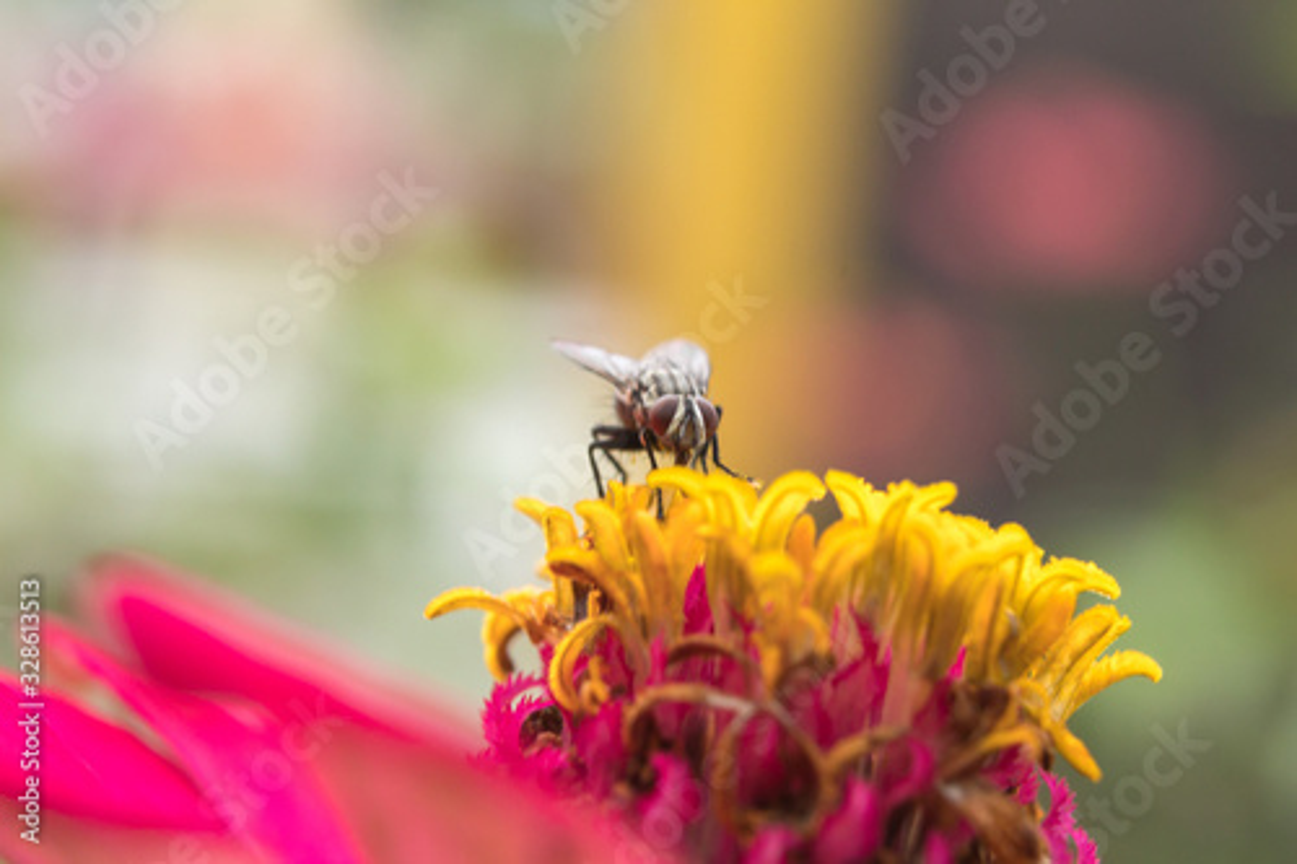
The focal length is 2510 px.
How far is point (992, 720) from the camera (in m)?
0.084
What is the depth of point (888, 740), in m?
0.082
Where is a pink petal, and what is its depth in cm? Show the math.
Position in the image: (252, 652)
Edge pixels: (86, 585), (475, 745)
Size in pixels = sqrt((475 - 86)^2 + (745 - 585)^2) = 421 px
Actual size: about 1.4 cm
Depth = focal length * actual size / size in pixels = 2510 * 1.4 / 421 = 8.3 cm
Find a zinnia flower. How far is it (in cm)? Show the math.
Position in the image: (800, 670)
Edge pixels: (426, 613), (1158, 675)
Size in pixels = sqrt((1158 - 426)^2 + (675 - 613)^2) = 735 px
Actual size: about 2.5 cm
Depth = focal length * actual size / size in pixels = 2510 * 2.5 / 735 = 8.5 cm
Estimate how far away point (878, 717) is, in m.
0.084
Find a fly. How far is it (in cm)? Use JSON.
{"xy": [654, 406], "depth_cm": 9.6}
